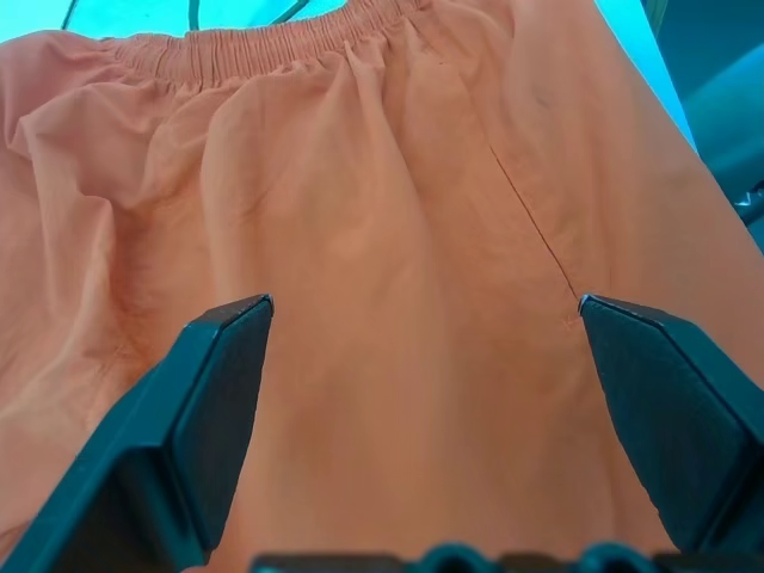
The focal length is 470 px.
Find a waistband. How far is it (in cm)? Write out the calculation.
Position in the image: (210, 56)
Opposite edges: (130, 67), (389, 24)
Size in pixels = sqrt((389 - 130)^2 + (67 - 24)^2) = 263 px
Physical size ≈ 13.2 cm
Depth = focal length * physical size / size in pixels = 470 * 13.2 / 263 = 23.6 cm
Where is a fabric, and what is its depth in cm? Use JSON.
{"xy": [425, 172], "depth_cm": 19.1}
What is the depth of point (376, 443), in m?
0.154
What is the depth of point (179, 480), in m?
0.062
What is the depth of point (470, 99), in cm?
20.5
